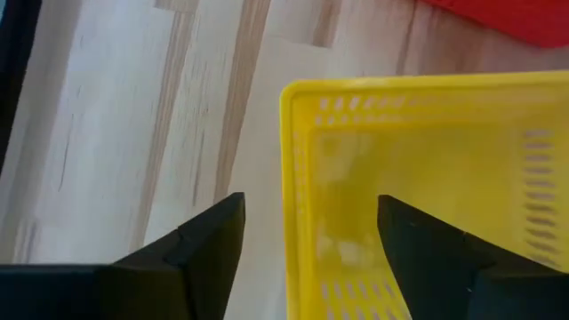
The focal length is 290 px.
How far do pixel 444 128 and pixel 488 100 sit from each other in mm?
36

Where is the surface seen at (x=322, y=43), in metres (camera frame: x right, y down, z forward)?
(0.022, -0.074, 0.177)

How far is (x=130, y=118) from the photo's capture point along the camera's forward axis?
17.9 cm

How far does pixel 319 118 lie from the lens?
5.85 inches

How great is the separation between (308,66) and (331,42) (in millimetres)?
20

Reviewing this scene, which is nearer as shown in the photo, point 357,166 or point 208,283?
point 208,283

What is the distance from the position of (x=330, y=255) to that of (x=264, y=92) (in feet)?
0.35

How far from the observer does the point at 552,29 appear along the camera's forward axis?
0.501 feet

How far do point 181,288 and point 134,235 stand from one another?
0.14m

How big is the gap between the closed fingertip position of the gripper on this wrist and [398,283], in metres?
0.04

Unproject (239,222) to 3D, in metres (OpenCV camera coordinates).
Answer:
(-0.016, 0.020, 0.096)

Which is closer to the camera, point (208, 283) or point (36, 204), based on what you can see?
point (208, 283)

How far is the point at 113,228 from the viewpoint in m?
0.18

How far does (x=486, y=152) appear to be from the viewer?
0.17 m

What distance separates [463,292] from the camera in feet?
0.20

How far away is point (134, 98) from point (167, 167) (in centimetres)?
4.8

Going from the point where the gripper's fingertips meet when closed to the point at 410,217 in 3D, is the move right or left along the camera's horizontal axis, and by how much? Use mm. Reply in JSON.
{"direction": "right", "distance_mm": 26}

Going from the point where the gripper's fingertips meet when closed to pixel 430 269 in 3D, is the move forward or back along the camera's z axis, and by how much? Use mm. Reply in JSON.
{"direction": "back", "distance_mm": 37}

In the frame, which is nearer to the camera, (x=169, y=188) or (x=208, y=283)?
(x=208, y=283)

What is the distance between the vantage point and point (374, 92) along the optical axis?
0.393 ft

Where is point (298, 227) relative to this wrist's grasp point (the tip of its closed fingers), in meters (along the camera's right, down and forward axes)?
(-0.005, 0.008, 0.011)

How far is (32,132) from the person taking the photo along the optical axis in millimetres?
180

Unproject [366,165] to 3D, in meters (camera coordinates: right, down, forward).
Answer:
(0.047, 0.002, 0.169)

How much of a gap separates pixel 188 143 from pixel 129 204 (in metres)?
0.05

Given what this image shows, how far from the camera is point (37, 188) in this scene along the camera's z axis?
180mm
